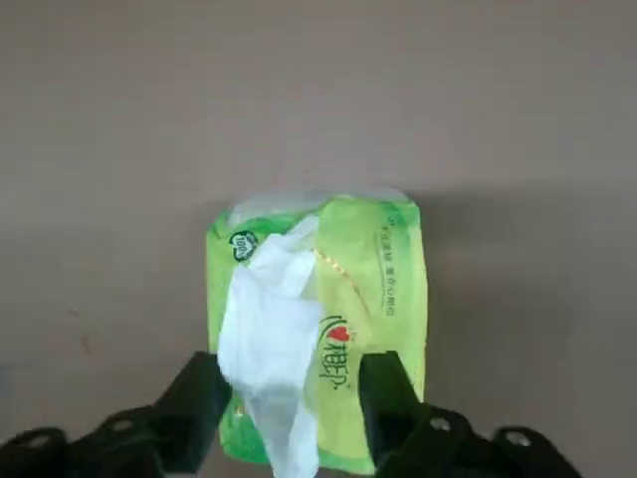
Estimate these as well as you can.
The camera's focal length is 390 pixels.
[request] Of pixel (275,79) and pixel (405,225), which one is farther from the camera?
[reply] pixel (275,79)
[request] Taking 6.9 centimetres as the threshold, is the green tissue pack near (383,269) beyond it from the camera?
[reply] yes
[request] Measure how far pixel (459,315) and the green tissue pack near (383,269) are from each other. (in centimeters) No need to be exact.
[reply] 8
[request] depth of pixel (459,315)
(in centimeters) No need to be exact.
[reply] 22
[request] Quick one: depth of pixel (404,148)? (in centimeters) No need to be exact.
[reply] 22
